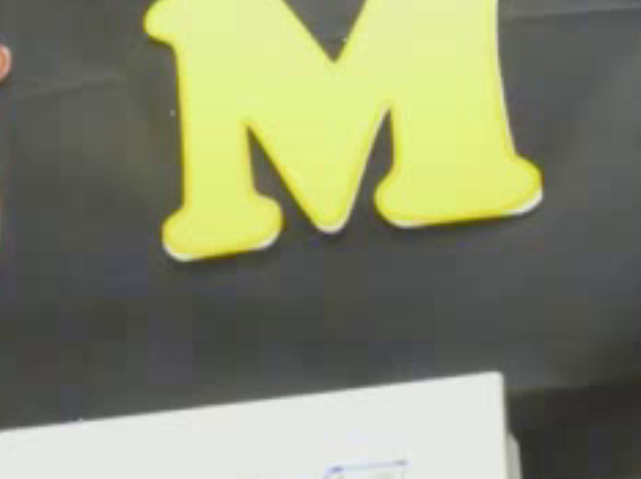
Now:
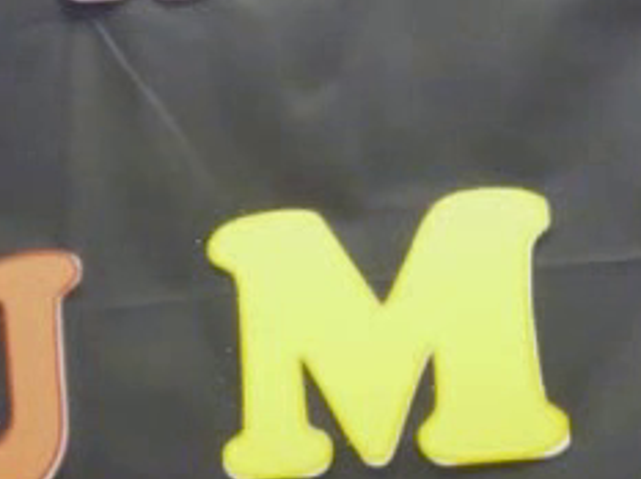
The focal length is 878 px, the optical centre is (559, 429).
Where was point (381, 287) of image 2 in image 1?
[332, 45]
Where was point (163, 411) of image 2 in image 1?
[98, 194]
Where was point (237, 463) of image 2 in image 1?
[179, 240]
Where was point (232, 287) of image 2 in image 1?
[171, 57]
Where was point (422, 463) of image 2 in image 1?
[380, 226]
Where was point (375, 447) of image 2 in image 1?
[328, 211]
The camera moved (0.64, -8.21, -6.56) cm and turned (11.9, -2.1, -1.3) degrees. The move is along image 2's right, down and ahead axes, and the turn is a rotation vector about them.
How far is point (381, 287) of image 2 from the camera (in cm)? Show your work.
Same point in image 1: (332, 45)
Lens distortion: too large to triangulate
Depth by eye ≈ 85.9 cm
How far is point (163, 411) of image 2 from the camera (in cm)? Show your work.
Same point in image 1: (98, 194)
Lens distortion: too large to triangulate
Depth by eye ≈ 83.5 cm
